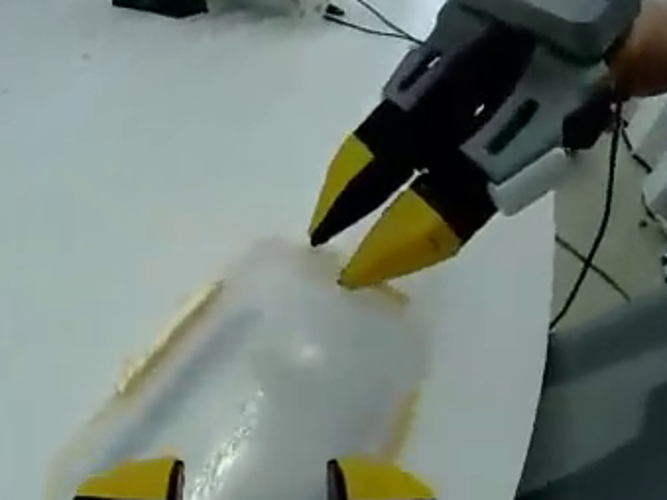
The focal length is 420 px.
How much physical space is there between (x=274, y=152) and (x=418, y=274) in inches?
6.74

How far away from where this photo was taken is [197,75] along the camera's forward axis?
0.44 m

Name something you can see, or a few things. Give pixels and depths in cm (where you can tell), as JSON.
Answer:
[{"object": "clear plastic food container", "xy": [264, 382]}, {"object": "black phone", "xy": [160, 4], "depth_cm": 56.9}, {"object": "grey chair", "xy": [658, 449]}]

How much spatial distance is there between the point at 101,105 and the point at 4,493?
36.7cm

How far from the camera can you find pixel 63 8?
1.755 feet

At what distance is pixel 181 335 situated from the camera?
0.773 feet

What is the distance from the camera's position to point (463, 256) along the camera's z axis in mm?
361

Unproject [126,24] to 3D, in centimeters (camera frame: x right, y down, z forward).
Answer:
(-30.1, -35.6, 51.8)

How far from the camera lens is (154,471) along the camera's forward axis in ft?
0.28

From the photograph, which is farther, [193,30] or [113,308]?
[193,30]

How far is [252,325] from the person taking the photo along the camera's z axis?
25.5 centimetres

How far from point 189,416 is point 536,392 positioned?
25.6cm

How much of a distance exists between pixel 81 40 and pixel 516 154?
0.59m

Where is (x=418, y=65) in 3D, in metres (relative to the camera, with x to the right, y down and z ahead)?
(0.040, -0.081, 0.172)

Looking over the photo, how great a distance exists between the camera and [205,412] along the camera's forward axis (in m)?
0.21

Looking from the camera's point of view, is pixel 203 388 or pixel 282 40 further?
pixel 282 40

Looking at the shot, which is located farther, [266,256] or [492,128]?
[266,256]

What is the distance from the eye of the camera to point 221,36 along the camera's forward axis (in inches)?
21.38
